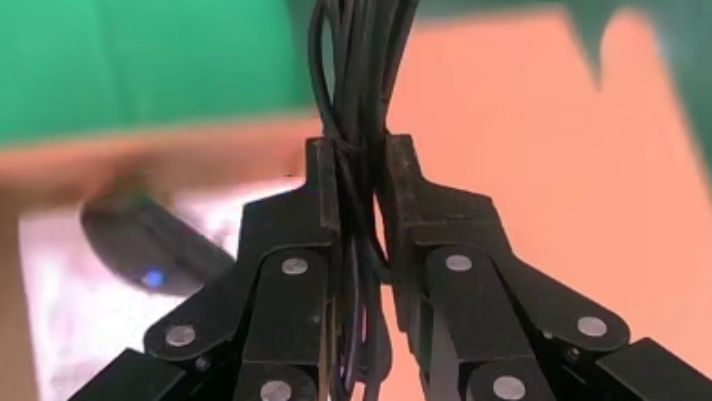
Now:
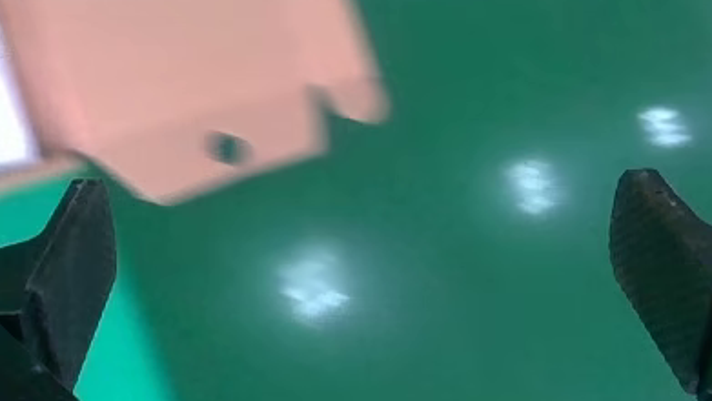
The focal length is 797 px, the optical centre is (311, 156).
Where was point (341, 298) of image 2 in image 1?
out of view
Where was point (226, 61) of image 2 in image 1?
out of view
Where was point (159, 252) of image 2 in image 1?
out of view
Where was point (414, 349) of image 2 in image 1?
out of view
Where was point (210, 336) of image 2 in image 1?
out of view
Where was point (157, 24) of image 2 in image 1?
out of view
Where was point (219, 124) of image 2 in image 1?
out of view
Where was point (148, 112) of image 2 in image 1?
out of view
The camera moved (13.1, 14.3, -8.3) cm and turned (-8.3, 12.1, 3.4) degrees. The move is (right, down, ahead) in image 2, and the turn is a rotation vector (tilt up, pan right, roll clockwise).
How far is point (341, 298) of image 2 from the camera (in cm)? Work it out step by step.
In image 1: out of view, so can't triangulate
Depth ≈ 60.4 cm
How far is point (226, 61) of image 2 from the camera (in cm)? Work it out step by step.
In image 1: out of view, so can't triangulate
Depth ≈ 52.0 cm
